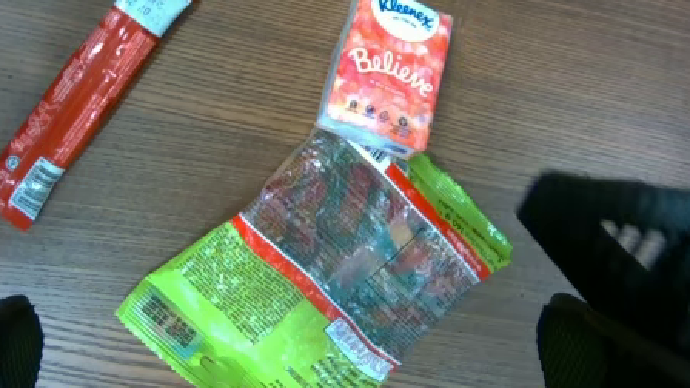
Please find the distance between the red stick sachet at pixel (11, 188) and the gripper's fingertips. ~211 millimeters
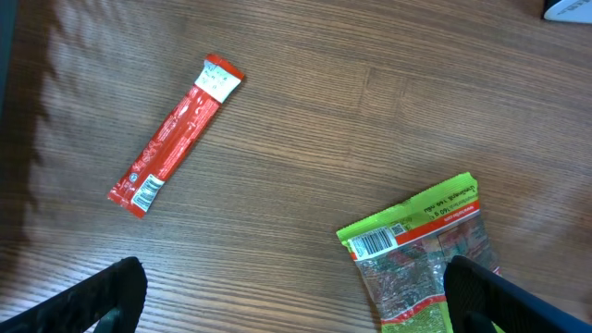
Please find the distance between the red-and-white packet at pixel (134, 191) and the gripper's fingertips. ~208 millimeters
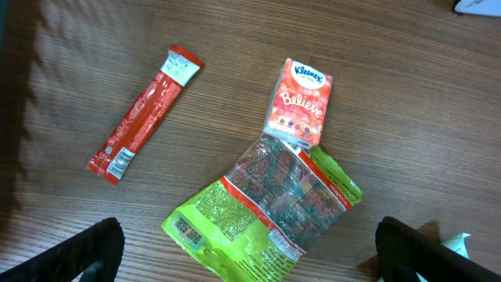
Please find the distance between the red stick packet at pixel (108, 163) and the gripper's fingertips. ~211 millimeters
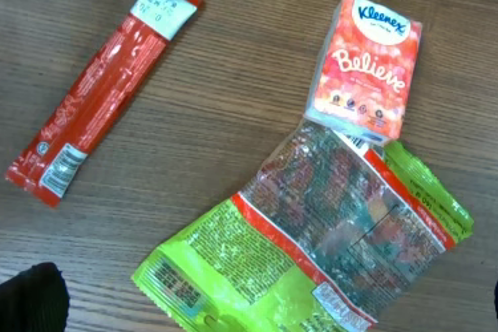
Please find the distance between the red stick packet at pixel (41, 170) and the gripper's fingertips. ~211 millimeters
